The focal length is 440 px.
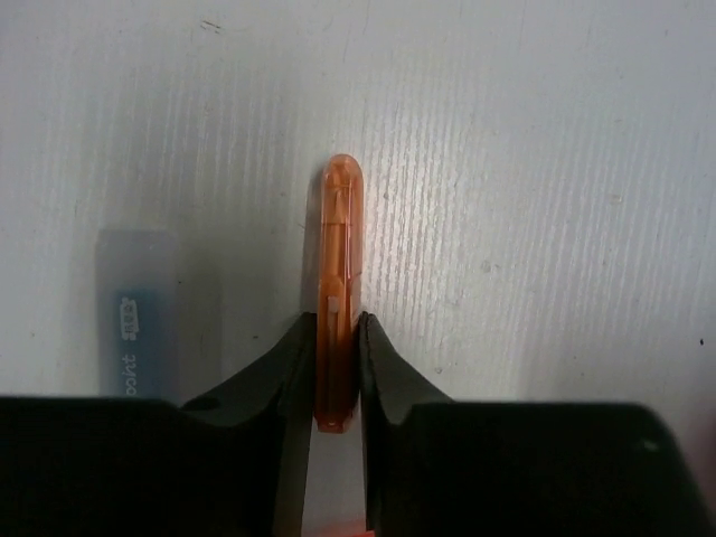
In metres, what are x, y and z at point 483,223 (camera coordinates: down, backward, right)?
(-0.018, -0.154, 0.044)

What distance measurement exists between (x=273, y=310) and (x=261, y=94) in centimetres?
7.1

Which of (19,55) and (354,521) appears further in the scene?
(354,521)

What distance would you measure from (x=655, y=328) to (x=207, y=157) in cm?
17.4

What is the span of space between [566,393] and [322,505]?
0.099 metres

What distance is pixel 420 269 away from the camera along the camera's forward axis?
15.3cm

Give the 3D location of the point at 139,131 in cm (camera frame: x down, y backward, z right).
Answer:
(-4.6, -13.9, -7.0)

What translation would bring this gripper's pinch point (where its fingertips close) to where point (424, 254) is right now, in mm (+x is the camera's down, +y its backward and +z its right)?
(-24, -3, 29)

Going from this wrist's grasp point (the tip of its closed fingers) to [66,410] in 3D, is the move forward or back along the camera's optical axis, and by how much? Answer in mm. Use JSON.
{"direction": "back", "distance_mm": 116}

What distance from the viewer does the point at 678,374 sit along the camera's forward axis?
168 millimetres

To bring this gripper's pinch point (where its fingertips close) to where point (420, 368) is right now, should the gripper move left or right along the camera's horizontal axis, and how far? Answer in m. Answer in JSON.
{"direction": "right", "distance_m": 0.028}

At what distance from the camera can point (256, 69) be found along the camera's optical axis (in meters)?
0.141

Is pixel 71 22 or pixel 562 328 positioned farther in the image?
pixel 562 328

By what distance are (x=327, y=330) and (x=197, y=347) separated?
1.86 inches

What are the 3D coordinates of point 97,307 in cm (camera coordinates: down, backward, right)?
(1.0, -13.9, -8.4)

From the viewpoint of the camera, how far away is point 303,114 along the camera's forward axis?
0.144 metres

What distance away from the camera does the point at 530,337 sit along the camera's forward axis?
0.160 meters

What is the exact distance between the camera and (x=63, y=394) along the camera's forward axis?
14.3 centimetres

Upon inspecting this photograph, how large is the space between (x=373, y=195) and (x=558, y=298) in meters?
0.078

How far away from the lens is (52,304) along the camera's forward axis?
14.0 cm

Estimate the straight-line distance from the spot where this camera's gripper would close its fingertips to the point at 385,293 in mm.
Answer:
19

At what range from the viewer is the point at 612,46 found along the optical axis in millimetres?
154

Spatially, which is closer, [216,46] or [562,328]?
[216,46]

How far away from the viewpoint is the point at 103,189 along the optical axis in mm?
139

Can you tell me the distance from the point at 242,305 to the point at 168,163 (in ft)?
0.170
